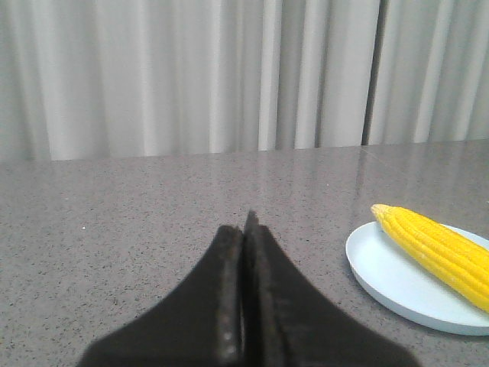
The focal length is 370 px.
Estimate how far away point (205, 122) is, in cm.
77.7
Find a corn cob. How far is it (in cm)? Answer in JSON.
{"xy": [448, 255], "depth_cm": 37.6}
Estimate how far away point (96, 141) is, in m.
0.748
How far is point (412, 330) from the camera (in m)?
0.331
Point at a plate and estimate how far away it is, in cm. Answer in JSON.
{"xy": [393, 278], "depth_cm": 39.4}
